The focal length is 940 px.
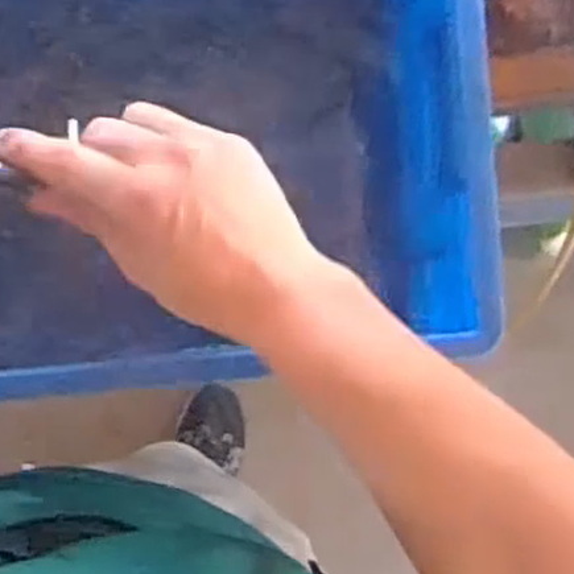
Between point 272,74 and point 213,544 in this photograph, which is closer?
point 213,544

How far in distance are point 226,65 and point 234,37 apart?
1.7cm

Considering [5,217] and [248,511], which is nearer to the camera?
[5,217]

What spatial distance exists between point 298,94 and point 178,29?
87mm

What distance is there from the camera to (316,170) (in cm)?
63.8

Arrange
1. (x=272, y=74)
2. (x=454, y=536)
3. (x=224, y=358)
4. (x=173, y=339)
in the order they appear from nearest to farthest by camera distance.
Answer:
(x=454, y=536)
(x=224, y=358)
(x=173, y=339)
(x=272, y=74)

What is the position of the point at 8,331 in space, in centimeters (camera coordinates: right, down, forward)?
(-17.1, 2.7, 56.4)

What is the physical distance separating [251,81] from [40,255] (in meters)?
0.181

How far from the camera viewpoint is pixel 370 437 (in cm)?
45.2

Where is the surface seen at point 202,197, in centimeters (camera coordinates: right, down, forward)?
(-4.0, -4.2, 44.7)

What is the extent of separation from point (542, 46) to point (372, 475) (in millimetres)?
410

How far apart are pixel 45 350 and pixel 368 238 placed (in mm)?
222

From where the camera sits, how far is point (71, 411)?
144.4cm

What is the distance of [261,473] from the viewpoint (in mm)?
1379

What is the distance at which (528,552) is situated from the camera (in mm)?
412

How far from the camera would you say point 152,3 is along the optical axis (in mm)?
614

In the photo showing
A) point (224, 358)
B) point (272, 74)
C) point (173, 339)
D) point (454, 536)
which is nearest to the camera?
point (454, 536)

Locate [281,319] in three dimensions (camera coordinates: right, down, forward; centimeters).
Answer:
(-0.3, 1.6, 46.1)

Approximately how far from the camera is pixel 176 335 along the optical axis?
55.9 centimetres

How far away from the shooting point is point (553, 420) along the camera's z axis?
1.564 metres

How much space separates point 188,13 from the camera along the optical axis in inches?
24.36

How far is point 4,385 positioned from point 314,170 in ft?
0.845

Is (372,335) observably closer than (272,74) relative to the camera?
Yes
